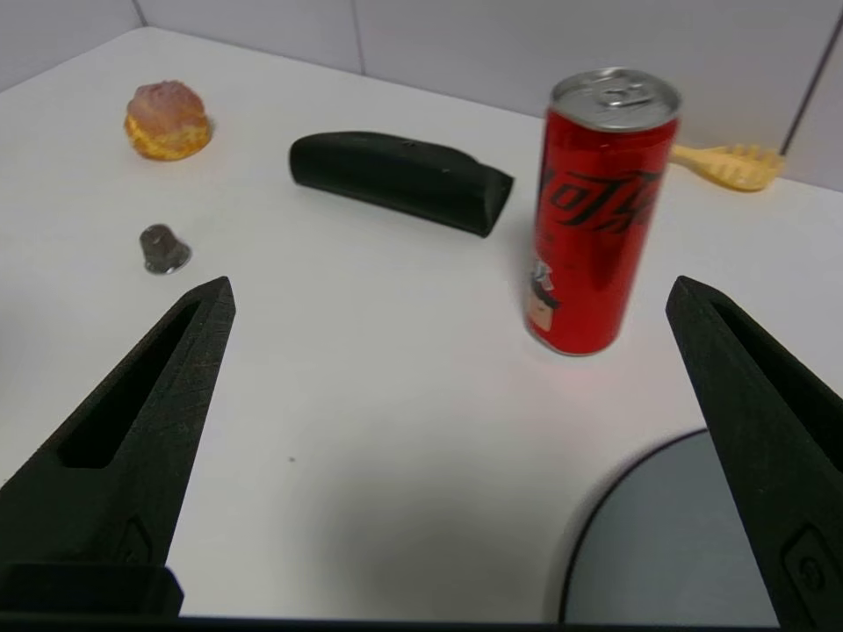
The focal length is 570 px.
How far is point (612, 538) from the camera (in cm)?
24.9
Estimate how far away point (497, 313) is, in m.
0.381
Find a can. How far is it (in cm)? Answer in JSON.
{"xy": [616, 106], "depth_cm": 23.3}
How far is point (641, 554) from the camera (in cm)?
24.7
